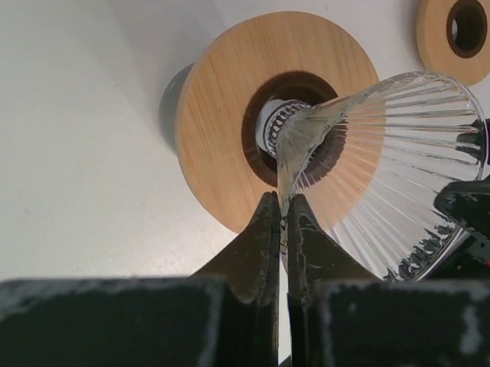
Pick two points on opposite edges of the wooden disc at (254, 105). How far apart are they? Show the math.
Real size ≈ 10.8 cm
Endpoints: (186, 181), (331, 21)
Size in the image = sqrt((331 - 186)^2 + (181 - 21)^2) = 216 px
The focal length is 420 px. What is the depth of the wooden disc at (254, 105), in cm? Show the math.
Depth = focal length * real size / size in the image = 420 * 10.8 / 216 = 21.0 cm
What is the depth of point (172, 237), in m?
0.341
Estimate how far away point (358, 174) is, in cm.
19.5
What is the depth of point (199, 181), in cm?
19.6
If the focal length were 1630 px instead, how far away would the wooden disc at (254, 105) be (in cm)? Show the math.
Depth = focal length * real size / size in the image = 1630 * 10.8 / 216 = 81.5 cm
